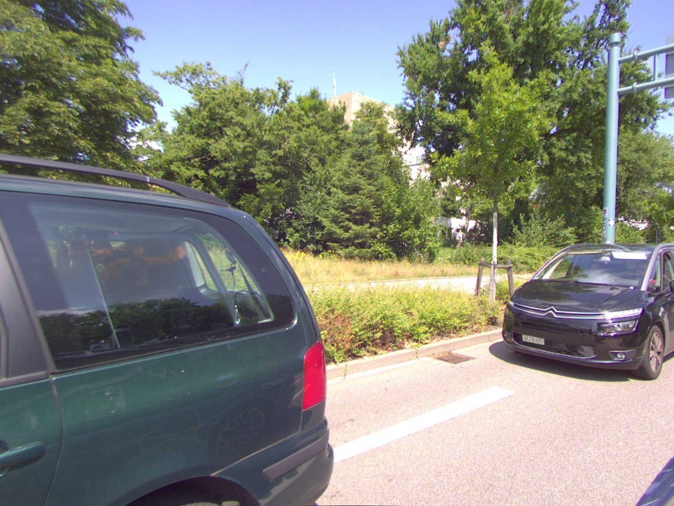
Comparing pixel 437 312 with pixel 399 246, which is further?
pixel 399 246

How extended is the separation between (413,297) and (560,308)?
90.0 inches

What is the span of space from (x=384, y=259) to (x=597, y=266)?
1298 cm

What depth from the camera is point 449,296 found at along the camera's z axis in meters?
7.70

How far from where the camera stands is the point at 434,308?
658cm

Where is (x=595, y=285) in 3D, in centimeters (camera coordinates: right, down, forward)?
(327, 40, 516)

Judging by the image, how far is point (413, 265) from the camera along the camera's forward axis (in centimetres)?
1744

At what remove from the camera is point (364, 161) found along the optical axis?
20258mm

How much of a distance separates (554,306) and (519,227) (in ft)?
61.9

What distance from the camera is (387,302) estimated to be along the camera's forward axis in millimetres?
5801

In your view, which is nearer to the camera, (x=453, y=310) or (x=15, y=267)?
(x=15, y=267)

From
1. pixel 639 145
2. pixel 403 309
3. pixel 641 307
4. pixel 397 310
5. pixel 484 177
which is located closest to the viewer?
pixel 641 307

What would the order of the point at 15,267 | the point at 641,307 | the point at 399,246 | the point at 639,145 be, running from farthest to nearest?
the point at 639,145
the point at 399,246
the point at 641,307
the point at 15,267

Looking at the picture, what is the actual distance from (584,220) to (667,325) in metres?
26.4

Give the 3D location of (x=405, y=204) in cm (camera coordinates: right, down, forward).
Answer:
(311, -208, 1855)

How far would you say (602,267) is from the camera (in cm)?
655

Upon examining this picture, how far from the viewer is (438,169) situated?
29.3 ft

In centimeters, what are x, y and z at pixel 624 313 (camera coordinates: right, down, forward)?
(331, 67, 469)

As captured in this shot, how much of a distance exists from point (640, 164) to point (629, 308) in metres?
33.2

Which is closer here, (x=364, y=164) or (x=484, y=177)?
(x=484, y=177)

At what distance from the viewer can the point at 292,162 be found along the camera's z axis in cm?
2462

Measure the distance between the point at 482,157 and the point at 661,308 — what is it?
4.50 metres

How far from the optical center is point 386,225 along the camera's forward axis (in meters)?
19.6
